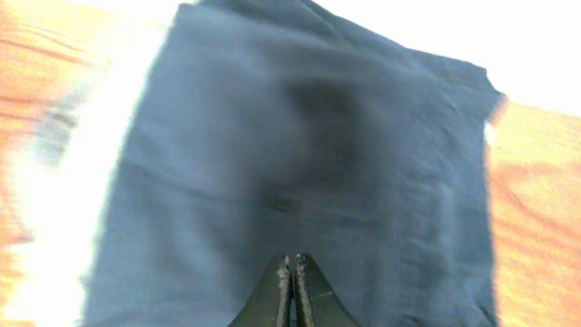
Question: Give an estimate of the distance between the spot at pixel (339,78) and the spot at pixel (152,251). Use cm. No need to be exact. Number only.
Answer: 19

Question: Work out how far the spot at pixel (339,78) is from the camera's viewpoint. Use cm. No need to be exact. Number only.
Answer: 24

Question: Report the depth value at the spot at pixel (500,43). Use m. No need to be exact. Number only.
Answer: 0.25

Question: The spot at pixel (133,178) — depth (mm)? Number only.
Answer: 214

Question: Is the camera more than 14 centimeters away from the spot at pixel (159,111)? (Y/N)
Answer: Y

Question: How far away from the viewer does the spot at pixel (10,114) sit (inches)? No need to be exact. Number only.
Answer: 11

